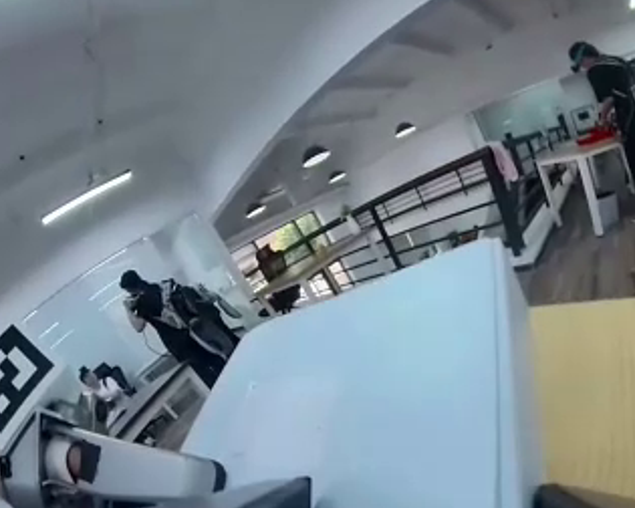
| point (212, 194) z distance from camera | 18 ft. |
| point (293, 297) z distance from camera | 14 ft. |
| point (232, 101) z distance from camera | 13 ft. |
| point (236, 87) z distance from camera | 13 ft. |
